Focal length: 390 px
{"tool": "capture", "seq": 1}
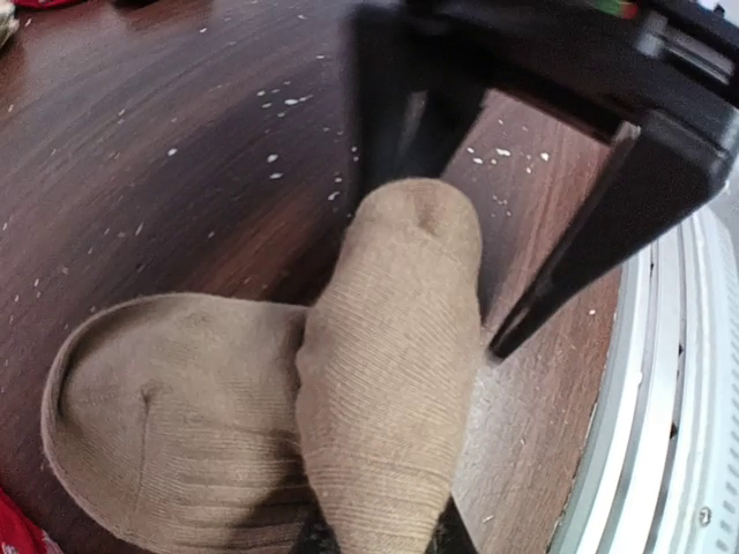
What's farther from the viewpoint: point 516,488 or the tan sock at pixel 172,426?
point 516,488
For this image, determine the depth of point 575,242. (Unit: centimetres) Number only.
7.7
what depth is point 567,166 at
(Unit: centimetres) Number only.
20.7
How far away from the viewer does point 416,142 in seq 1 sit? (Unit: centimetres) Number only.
12.3
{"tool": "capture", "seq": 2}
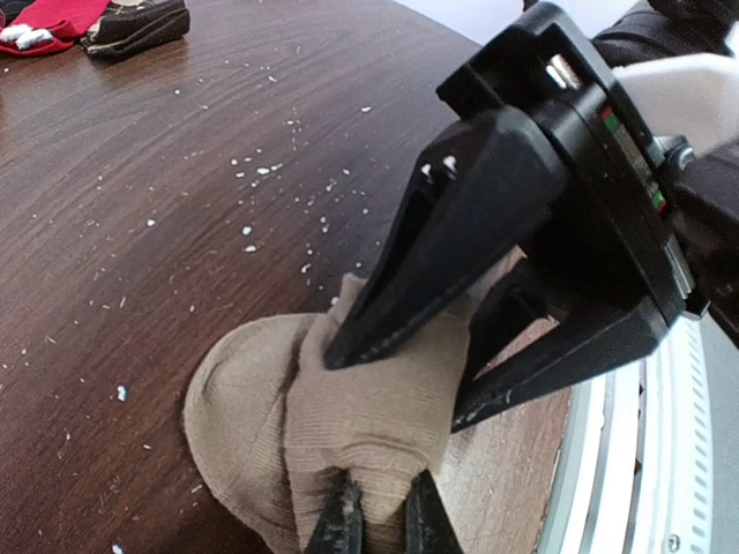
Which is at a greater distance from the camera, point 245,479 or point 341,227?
point 341,227
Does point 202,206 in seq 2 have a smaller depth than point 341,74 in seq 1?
Yes.
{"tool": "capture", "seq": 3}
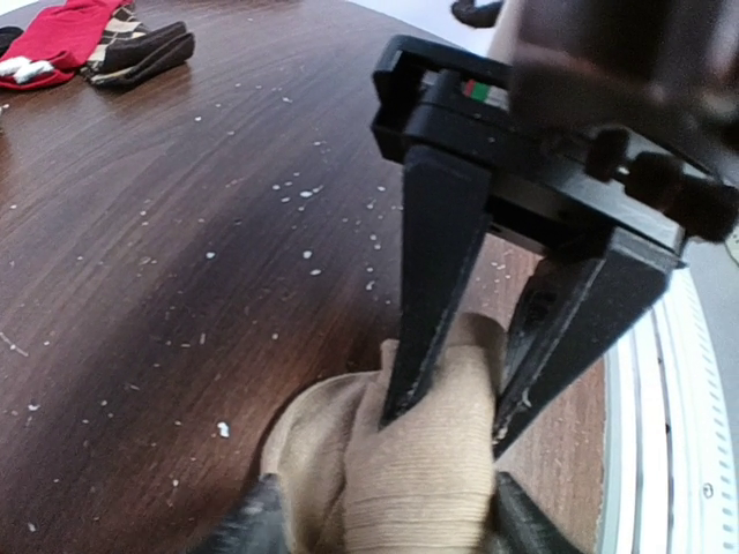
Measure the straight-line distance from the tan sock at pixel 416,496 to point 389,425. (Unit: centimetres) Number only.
2.2
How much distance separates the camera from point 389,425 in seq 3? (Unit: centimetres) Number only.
9.6
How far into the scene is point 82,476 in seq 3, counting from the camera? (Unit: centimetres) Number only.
8.5
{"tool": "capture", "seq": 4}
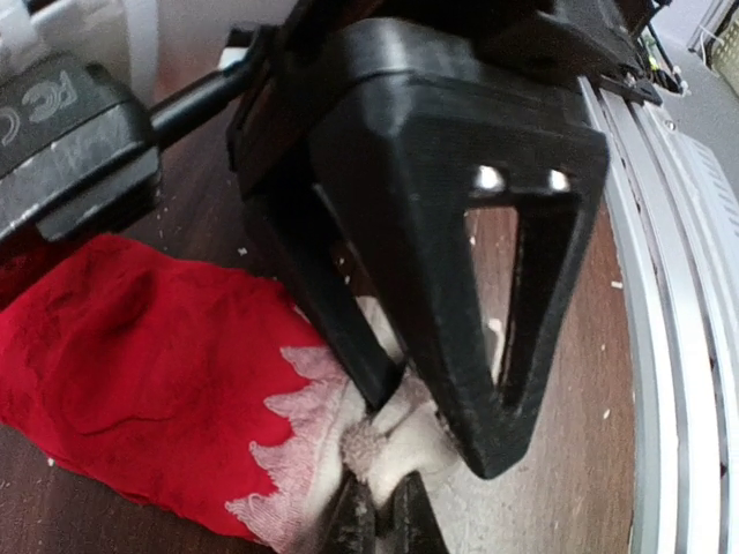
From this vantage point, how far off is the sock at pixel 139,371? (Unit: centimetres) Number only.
10.1
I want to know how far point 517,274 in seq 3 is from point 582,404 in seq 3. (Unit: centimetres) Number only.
7.8
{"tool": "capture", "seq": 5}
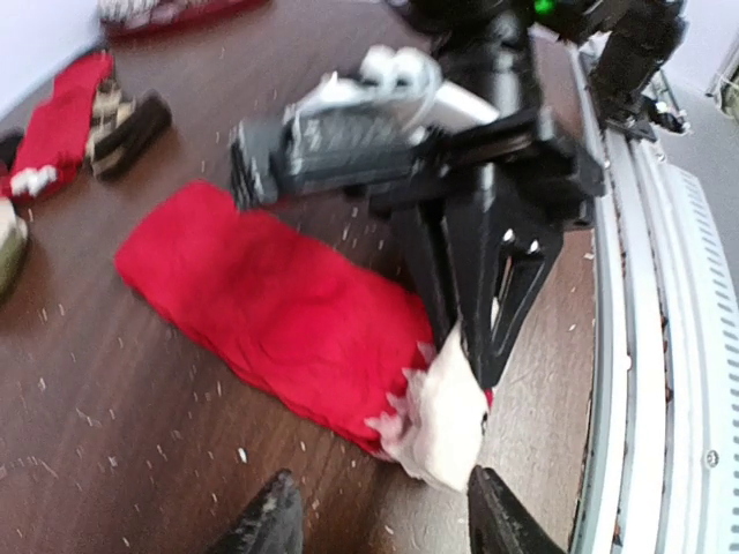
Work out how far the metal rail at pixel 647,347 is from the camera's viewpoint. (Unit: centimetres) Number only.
19.2
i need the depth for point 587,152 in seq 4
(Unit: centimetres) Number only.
6.3
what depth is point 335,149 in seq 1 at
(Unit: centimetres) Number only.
15.7
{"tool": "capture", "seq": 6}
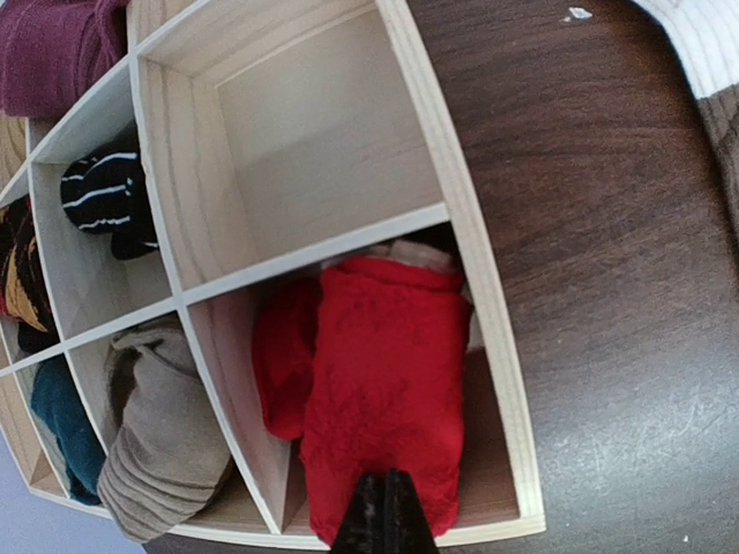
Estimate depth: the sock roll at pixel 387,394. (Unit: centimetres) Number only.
9.1
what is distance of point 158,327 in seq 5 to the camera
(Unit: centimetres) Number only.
18.4
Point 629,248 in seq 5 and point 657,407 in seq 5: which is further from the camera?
point 629,248 in seq 5
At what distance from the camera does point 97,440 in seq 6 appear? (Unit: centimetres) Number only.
14.6
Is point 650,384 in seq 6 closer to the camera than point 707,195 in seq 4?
Yes.
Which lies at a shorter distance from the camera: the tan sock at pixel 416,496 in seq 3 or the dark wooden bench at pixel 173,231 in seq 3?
tan sock
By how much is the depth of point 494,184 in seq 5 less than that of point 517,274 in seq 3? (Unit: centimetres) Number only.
7.2
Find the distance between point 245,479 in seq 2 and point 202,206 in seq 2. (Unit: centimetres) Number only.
11.3
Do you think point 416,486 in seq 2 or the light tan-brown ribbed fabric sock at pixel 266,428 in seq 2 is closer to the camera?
point 416,486 in seq 2
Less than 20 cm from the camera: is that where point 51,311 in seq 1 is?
Yes.
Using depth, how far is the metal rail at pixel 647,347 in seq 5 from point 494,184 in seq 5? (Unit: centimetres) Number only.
15.1
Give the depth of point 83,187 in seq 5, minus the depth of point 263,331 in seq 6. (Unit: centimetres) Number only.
10.8
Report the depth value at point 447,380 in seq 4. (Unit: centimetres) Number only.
6.2
